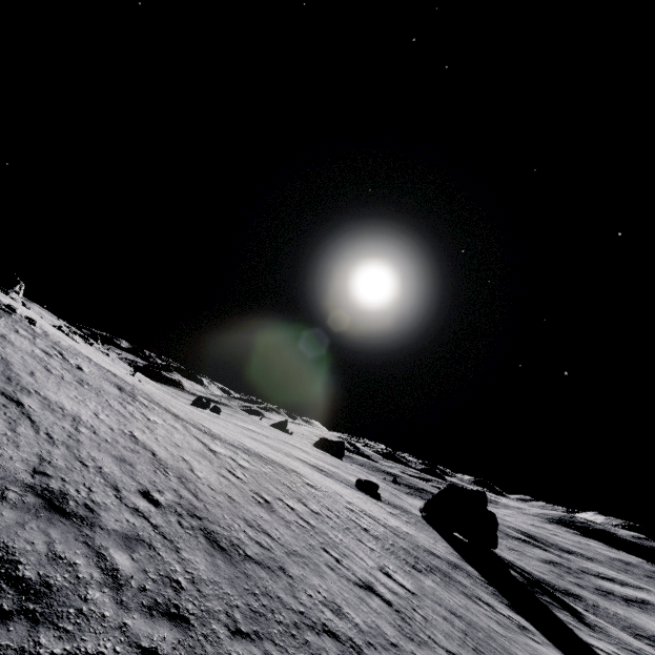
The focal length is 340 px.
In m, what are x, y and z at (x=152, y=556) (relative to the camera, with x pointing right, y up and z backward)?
(-3.88, -5.14, -7.42)

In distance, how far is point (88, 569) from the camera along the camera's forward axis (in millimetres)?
6161

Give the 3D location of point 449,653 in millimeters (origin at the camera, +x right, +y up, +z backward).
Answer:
(3887, -10451, -10582)

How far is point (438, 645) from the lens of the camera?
10.7 meters

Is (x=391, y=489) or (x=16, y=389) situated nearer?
(x=16, y=389)

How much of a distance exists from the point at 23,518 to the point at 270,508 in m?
9.59

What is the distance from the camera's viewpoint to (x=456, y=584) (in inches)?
782

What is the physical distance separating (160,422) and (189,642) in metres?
13.9

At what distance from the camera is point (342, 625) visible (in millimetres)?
8846

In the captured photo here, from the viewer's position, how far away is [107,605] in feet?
18.6

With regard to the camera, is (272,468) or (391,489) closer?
(272,468)

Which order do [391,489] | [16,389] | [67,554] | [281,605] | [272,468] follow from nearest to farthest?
[67,554]
[281,605]
[16,389]
[272,468]
[391,489]

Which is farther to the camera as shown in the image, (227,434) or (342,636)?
(227,434)

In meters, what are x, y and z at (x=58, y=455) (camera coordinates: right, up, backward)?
(-7.42, -3.59, -9.24)

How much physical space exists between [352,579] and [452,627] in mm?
4861

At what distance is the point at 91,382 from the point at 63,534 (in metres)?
13.8

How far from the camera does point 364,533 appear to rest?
19.0m

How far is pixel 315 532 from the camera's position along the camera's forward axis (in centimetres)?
1456

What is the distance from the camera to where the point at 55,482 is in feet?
26.4

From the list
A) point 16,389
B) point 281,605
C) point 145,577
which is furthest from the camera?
point 16,389

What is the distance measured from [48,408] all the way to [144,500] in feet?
18.2

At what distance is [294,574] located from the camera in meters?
10.0

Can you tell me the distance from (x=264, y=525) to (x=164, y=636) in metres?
7.06
